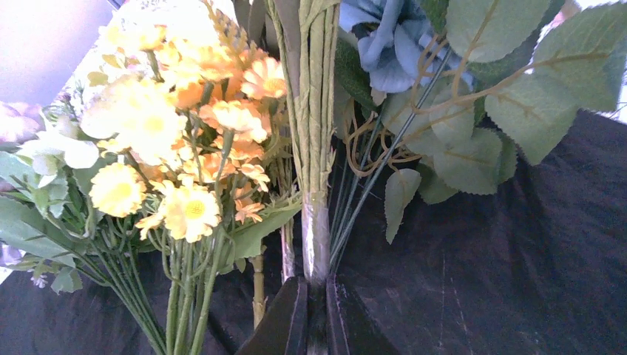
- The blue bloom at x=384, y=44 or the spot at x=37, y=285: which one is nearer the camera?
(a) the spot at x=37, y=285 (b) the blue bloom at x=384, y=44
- (b) the blue bloom at x=384, y=44
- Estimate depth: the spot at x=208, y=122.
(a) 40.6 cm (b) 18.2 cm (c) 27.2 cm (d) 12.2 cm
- (d) 12.2 cm
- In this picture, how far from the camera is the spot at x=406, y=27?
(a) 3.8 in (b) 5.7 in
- (b) 5.7 in
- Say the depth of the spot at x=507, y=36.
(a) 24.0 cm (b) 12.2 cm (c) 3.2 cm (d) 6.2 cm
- (b) 12.2 cm
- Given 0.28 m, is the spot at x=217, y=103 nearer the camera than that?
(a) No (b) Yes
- (b) Yes
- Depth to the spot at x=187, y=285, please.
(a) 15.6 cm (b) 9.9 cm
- (a) 15.6 cm
